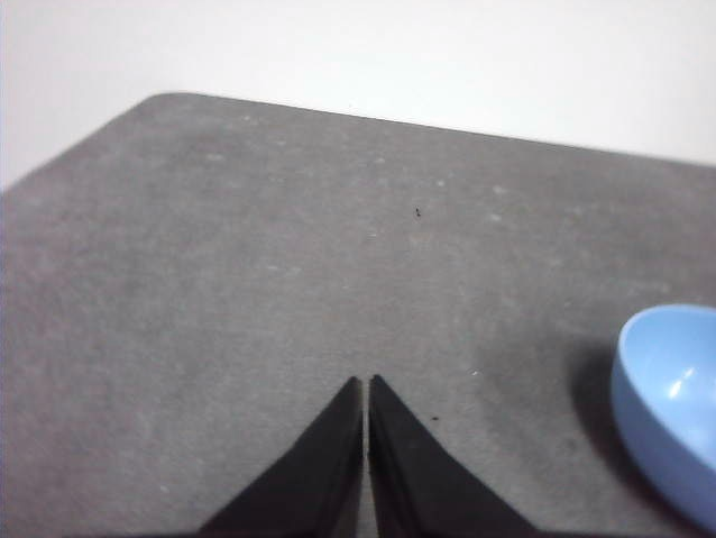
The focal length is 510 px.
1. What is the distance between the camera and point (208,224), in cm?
The distance between the lens and point (208,224) is 41.0 centimeters.
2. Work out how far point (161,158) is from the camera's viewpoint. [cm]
Measured from the camera, point (161,158) is 50.3 centimeters away.
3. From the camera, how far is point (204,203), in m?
Point (204,203) has a depth from the camera of 0.437 meters.
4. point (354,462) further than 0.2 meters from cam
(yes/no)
no
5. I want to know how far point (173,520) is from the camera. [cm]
Point (173,520) is at a depth of 21.1 centimeters.
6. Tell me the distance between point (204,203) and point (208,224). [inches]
The Euclidean distance from point (204,203) to point (208,224) measures 1.4 inches.
